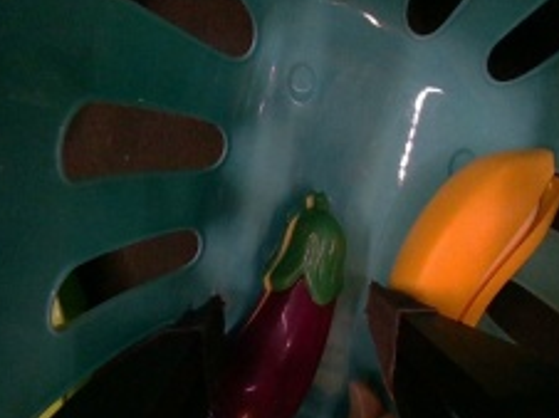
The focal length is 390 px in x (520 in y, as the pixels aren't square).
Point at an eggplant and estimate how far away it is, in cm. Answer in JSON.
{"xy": [270, 362], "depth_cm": 14.3}
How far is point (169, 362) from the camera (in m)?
0.096
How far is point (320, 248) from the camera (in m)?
0.141
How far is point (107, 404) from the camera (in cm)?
8.0
